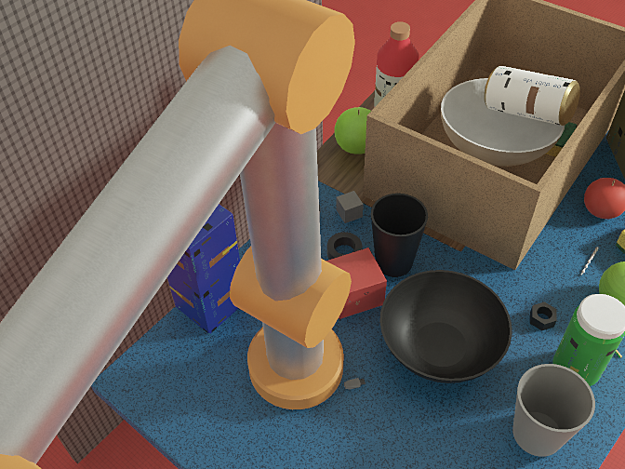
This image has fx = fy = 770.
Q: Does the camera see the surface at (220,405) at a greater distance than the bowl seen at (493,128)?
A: no
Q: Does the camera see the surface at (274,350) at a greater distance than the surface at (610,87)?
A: no
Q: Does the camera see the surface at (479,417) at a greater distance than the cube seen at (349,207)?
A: no
